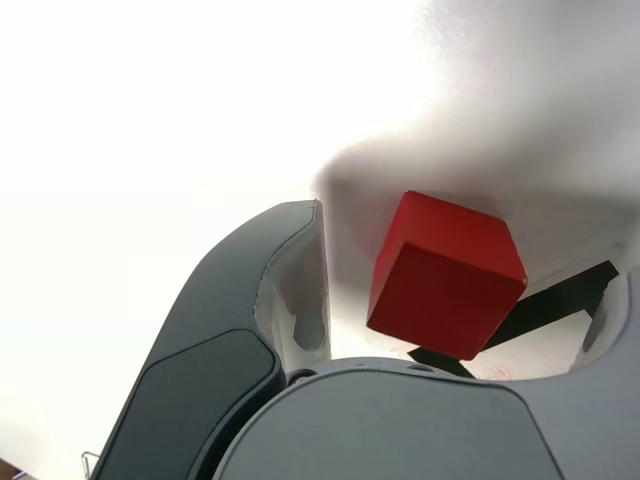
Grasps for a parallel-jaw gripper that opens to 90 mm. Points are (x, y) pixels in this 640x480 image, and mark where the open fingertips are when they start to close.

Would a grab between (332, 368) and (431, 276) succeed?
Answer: No

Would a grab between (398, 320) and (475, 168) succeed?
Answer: Yes

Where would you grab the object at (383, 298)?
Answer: [[364, 308], [482, 168]]

